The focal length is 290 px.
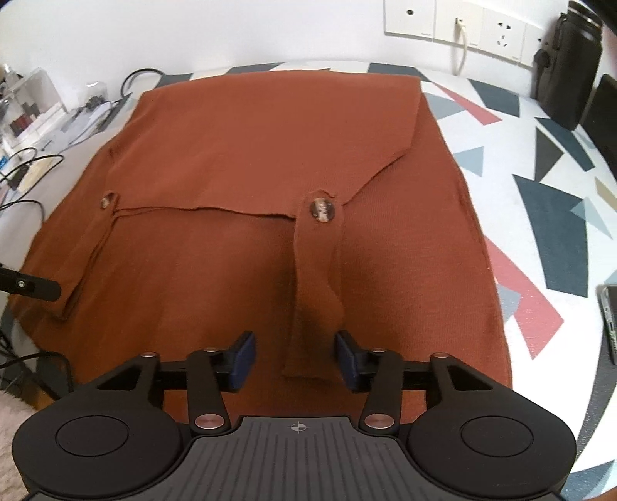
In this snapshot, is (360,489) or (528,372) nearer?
(360,489)

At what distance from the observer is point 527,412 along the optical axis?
4.9cm

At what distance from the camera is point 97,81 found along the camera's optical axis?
1.568ft

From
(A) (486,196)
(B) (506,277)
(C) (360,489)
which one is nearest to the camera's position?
(C) (360,489)

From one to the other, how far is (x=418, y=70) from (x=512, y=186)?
0.293 meters

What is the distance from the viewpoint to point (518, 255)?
7.69 inches

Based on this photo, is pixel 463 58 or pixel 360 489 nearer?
pixel 360 489

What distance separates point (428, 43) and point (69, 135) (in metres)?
0.776

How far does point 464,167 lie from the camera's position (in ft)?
0.820

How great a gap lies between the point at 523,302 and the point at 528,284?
0.019m

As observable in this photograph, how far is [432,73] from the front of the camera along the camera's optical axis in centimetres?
37.0

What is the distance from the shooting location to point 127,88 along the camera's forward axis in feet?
1.613

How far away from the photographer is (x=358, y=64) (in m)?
0.395

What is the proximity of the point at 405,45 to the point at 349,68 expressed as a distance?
0.115 metres

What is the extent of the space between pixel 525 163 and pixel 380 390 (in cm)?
34.4

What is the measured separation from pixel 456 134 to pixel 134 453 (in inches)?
14.93

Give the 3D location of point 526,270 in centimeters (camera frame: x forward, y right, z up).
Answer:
(18.8, 19.3, 0.0)

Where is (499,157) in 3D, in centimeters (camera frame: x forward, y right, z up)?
(25.4, 23.3, 13.2)

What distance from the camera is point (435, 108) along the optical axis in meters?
0.307

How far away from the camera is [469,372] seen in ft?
0.247

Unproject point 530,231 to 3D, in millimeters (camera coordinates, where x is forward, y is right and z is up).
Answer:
(205, 218, 37)

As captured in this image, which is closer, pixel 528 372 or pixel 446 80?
pixel 528 372

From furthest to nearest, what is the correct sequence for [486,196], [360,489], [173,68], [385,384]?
[173,68], [486,196], [385,384], [360,489]
